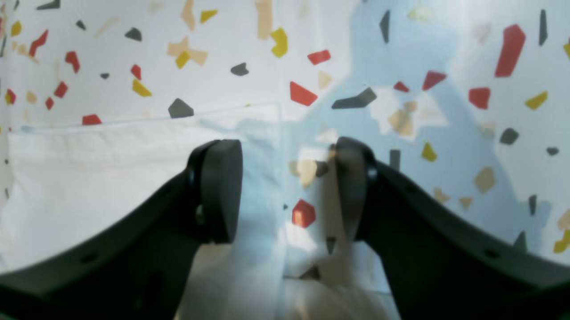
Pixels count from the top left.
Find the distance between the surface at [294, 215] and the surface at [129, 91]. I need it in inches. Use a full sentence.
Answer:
Going straight from the surface at [294, 215] to the surface at [129, 91] covers 4.7 in.
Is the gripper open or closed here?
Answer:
It is open.
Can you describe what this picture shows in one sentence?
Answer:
Two black gripper fingers hang over a white cloth lying on a pale surface speckled with red, yellow, tan and dark grey chips.
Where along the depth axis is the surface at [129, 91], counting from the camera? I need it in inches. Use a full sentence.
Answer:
The distance from the camera to the surface at [129, 91] comes out to 5.6 in.
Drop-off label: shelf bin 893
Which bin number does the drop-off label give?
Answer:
Bin 893
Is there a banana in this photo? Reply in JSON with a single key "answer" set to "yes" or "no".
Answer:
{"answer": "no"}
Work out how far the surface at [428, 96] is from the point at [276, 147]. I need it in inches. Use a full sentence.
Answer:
The estimated distance from the point at [276, 147] to the surface at [428, 96] is 3.3 in.
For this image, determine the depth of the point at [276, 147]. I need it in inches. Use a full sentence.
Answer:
The range from the camera to the point at [276, 147] is 5.3 in.
